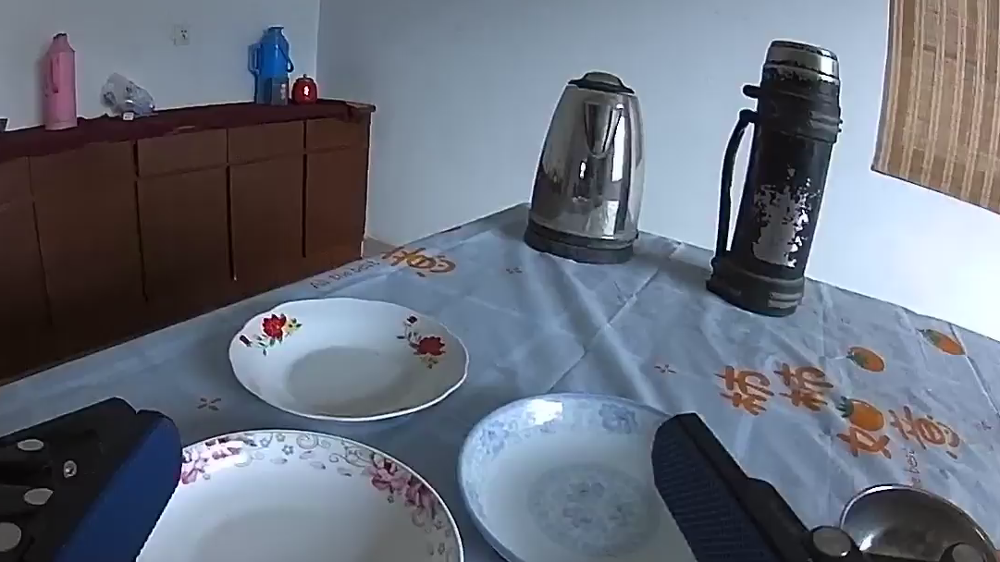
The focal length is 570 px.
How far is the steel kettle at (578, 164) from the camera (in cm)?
78.7
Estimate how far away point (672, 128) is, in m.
1.828
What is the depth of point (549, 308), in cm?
58.7
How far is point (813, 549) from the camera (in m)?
0.065
